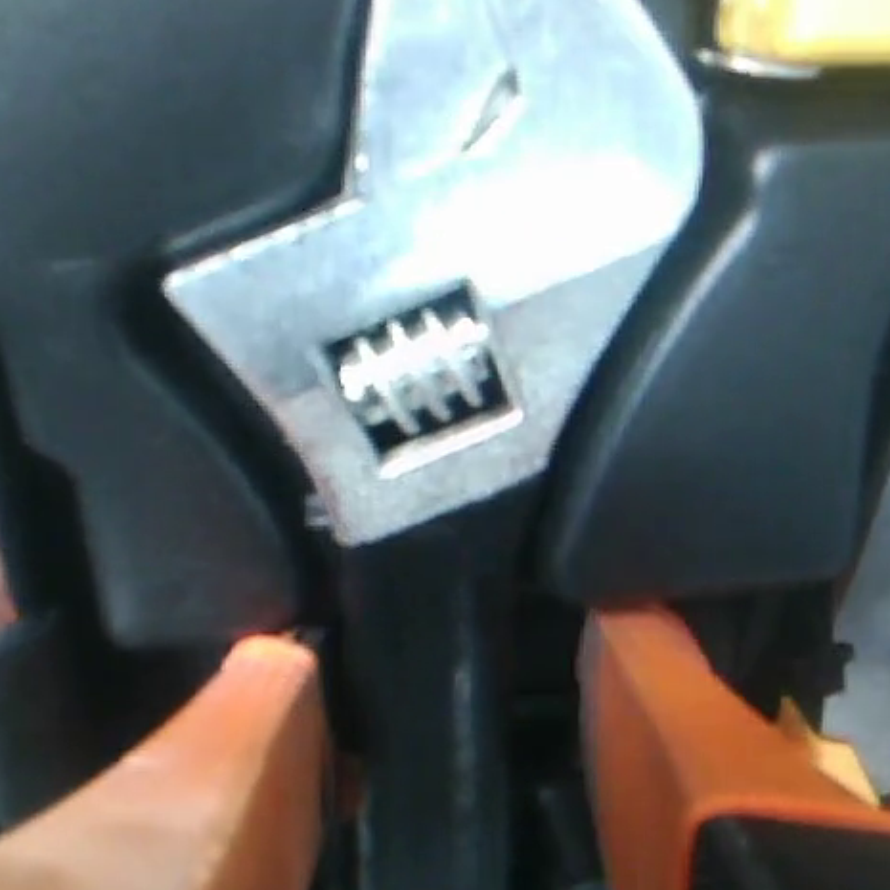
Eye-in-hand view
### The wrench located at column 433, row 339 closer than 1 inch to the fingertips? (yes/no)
no

